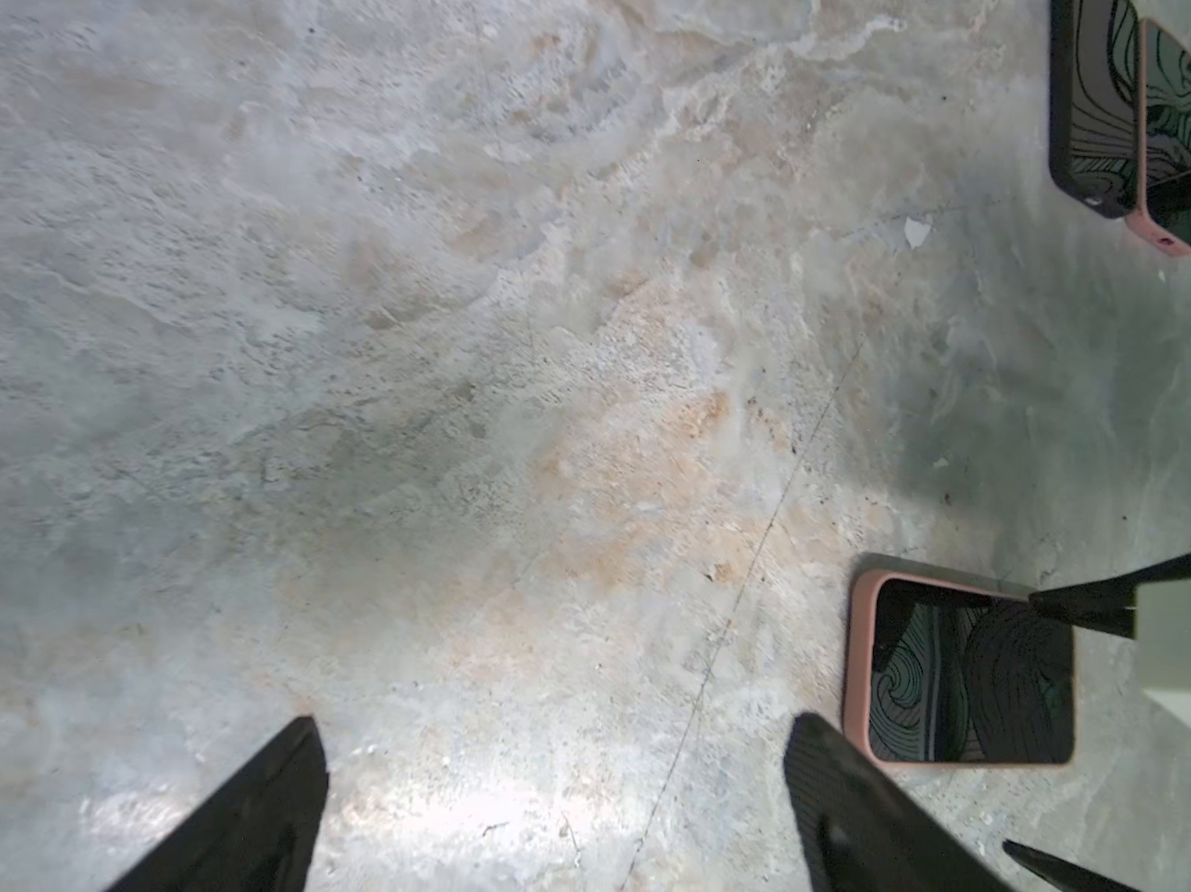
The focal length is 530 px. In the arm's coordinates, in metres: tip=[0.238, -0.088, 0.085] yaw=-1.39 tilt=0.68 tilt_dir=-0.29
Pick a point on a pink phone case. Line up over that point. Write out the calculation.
Pink phone case: pixel (868, 585)
Spot straight below the gripper: (460, 639)
Error right in the picture ≈ 0.176 m
Error up in the picture ≈ 0.007 m
Picture right, in the arm's axes = (cos(yaw), sin(yaw)) = (cos(-1.39), sin(-1.39)) = (0.180, -0.984)
Picture up, in the arm's axes = (-sin(yaw), cos(yaw)) = (0.984, 0.180)
Move = error right × picture right + error up × picture up = 0.176 × (0.180, -0.984) + 0.007 × (0.984, 0.180) = (0.039, -0.172) m
New position = tip + move = (0.238, -0.088) + (0.039, -0.172) = (0.277, -0.260) m
Length of the move = √(0.039² + (-0.172)²) = 0.176 m
Lined up to begin with (within 0.02 m)? 0.176 ≥ 0.02, so no
